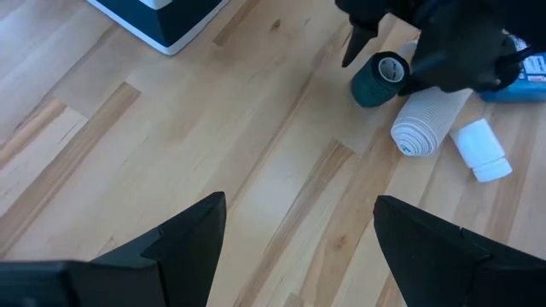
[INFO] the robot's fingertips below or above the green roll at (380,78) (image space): Below
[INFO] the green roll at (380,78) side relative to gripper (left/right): Right
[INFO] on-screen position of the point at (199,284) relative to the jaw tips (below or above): Below
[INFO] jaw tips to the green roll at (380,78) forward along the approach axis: 21.2cm
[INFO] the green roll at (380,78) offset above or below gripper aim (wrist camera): 3.3cm up
